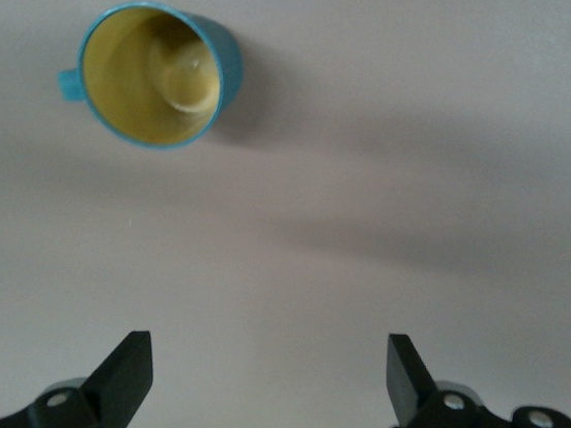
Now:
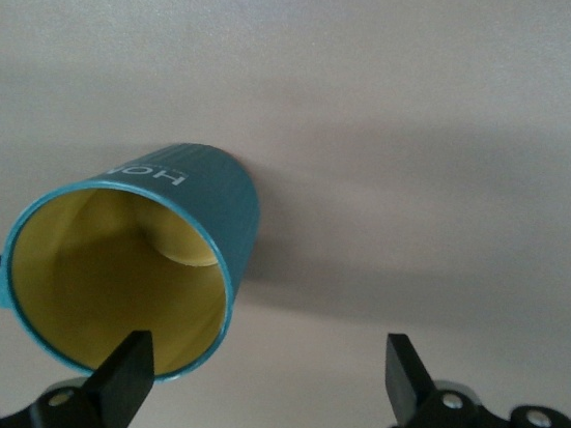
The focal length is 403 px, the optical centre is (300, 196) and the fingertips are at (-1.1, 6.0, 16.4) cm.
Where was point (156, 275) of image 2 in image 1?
[161, 106]
